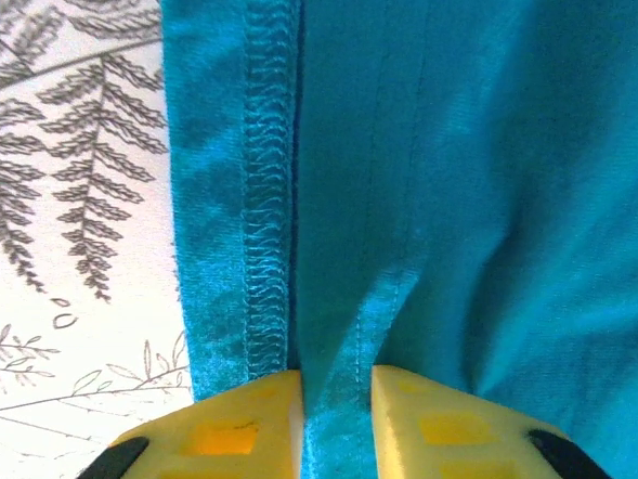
- camera-to-spot at pixel (43,145) distance (centimetres): 7.4
- estimated depth of the spot at pixel (331,29) (centimetres): 6.9
- camera range to the spot at pixel (145,231) (centimetres): 8.0
- depth at the spot at pixel (603,53) (centimetres): 7.0
- the spot at pixel (95,47) depth estimate (centimetres): 6.8
- measured distance the spot at pixel (331,29) to the spot at pixel (603,53) (centimetres): 4.7
- Distance (the spot at pixel (43,145), the spot at pixel (95,47)) (centimetres): 2.0
- 3D dist the spot at pixel (18,237) to the spot at pixel (145,231) (centimetres): 2.4
